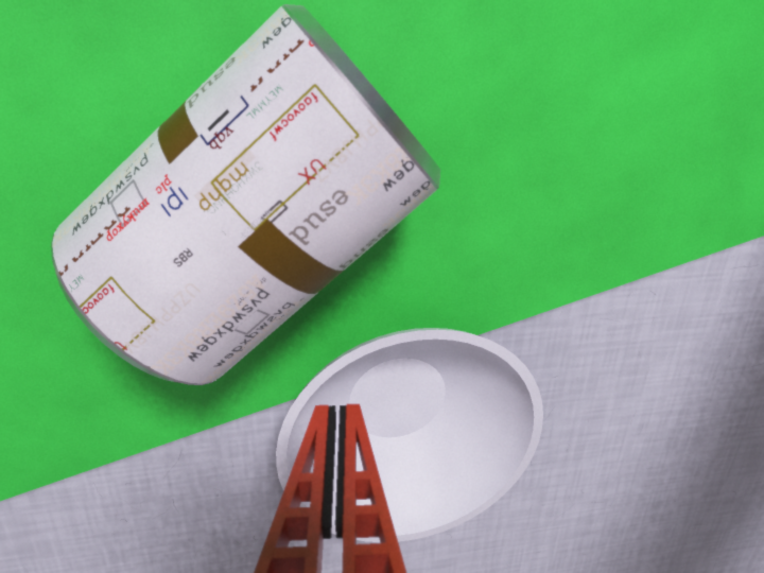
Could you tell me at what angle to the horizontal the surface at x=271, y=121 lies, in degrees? about 36 degrees
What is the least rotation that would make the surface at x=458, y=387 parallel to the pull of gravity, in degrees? about 52 degrees
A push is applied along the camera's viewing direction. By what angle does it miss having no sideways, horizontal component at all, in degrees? about 30 degrees
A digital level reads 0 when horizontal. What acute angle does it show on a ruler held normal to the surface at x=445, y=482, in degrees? about 44 degrees
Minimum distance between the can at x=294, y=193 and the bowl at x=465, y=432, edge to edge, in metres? about 0.031 metres
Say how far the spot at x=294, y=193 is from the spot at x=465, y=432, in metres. about 0.180 metres
